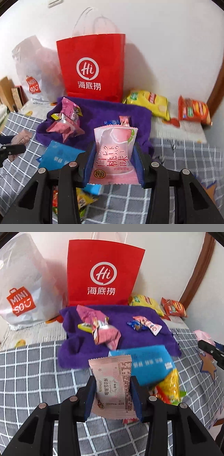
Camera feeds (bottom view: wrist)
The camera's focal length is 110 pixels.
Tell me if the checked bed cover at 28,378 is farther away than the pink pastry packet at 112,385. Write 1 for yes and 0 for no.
1

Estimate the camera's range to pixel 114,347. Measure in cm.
I'd estimate 25.3 centimeters.

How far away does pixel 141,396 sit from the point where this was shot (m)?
About 0.076 meters from the camera.

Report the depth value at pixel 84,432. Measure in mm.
Roughly 149 millimeters.

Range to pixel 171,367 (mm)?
Around 220 millimeters.

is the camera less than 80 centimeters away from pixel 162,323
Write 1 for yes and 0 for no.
1

